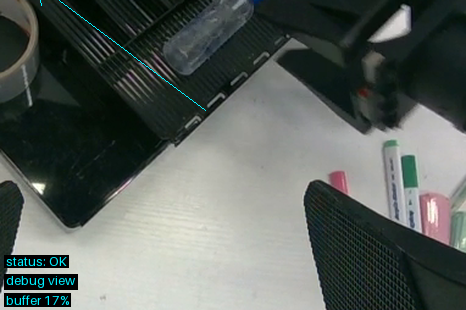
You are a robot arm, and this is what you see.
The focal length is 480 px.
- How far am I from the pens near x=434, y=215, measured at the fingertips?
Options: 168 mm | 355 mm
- 355 mm
